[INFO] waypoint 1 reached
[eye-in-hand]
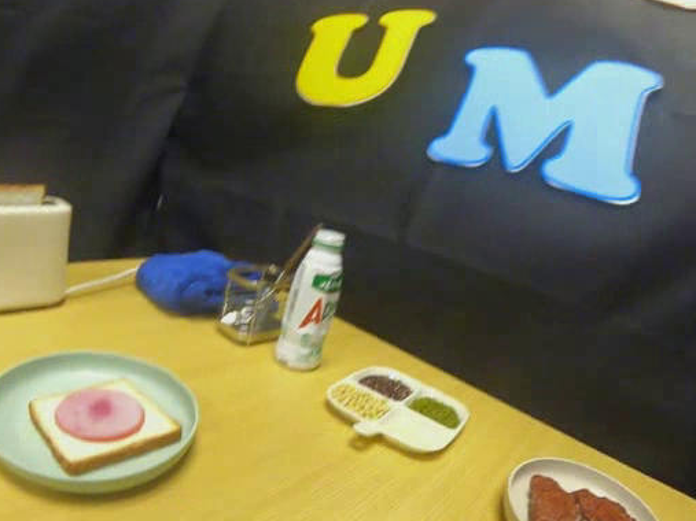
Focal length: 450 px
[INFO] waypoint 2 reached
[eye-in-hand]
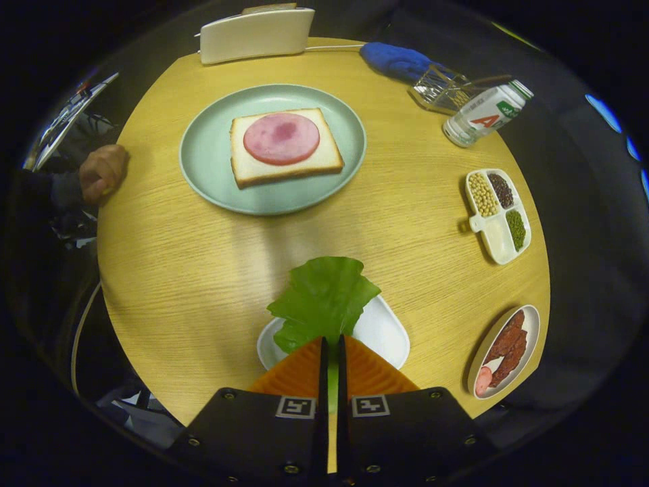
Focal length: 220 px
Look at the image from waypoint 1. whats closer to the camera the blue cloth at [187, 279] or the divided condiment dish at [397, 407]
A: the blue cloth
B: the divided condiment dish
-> B
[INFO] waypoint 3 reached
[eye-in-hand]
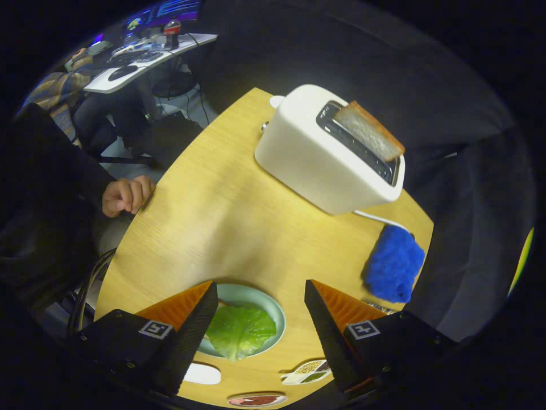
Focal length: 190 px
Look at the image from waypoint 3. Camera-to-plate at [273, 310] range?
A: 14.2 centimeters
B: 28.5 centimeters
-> B
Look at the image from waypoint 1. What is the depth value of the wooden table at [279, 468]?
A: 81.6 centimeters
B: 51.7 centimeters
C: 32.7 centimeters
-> C
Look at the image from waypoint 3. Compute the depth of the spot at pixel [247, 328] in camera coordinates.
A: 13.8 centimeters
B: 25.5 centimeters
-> B
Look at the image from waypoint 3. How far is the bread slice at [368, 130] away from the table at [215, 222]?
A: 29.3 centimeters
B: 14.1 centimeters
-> A
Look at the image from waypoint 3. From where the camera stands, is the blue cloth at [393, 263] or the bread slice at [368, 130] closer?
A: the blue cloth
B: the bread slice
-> B
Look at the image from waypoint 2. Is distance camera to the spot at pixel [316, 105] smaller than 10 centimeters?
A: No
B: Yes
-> A
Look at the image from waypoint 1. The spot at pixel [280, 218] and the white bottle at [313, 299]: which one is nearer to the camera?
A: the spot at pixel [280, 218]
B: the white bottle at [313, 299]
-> B
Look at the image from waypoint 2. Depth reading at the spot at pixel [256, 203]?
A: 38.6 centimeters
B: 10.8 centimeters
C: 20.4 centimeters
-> C
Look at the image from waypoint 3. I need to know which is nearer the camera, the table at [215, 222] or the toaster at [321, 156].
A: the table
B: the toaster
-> B
